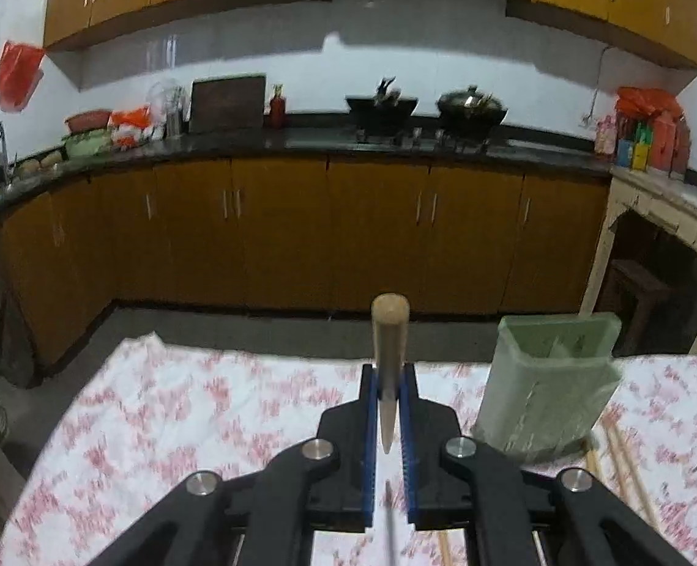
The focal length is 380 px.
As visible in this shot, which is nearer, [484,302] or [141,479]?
[141,479]

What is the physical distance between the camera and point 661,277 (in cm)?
115.0

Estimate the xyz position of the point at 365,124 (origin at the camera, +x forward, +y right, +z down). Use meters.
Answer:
(1.488, 0.059, -0.666)

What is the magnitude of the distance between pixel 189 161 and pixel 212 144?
0.432ft

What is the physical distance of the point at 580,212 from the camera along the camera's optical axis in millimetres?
1332

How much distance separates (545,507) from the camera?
6.0cm

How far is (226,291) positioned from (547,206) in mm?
1420

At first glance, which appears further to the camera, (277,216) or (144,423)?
(277,216)

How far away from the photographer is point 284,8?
151.8 cm

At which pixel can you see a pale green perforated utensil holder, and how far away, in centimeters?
[549, 381], 26.3 centimeters

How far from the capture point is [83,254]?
1.409 m

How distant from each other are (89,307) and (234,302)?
2.449ft

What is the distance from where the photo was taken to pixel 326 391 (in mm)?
427

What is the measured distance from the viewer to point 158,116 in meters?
1.721

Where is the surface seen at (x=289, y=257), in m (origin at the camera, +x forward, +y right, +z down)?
(1.524, -0.243, -0.106)

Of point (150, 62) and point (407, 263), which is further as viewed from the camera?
point (150, 62)

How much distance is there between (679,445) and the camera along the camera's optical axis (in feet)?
0.968

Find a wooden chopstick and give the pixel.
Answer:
(390, 338)

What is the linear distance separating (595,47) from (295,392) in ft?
7.341
